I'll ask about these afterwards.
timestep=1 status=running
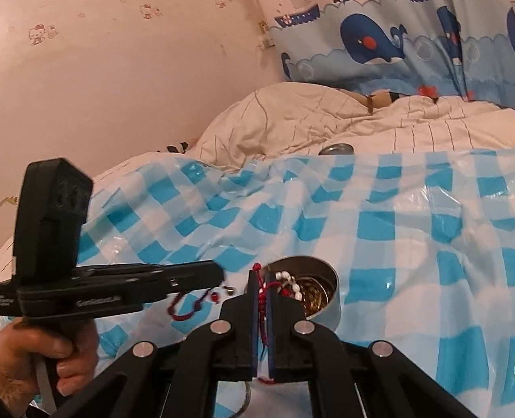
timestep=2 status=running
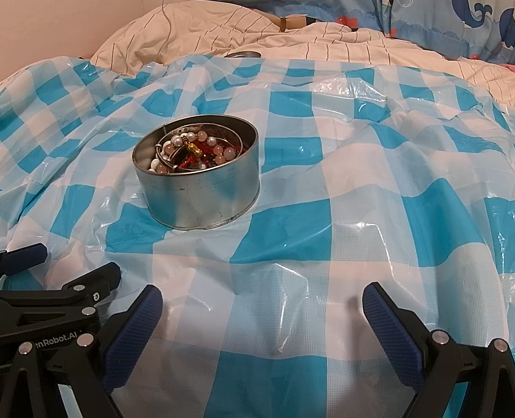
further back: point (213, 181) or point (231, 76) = point (231, 76)
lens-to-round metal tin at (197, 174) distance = 144 mm
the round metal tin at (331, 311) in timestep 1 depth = 206 mm
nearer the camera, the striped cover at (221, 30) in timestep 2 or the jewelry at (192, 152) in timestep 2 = the jewelry
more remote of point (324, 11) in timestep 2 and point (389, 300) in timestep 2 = point (324, 11) in timestep 2
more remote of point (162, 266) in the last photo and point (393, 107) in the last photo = point (393, 107) in the last photo
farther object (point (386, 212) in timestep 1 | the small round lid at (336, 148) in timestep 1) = the small round lid at (336, 148) in timestep 1
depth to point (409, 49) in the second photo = 543 mm
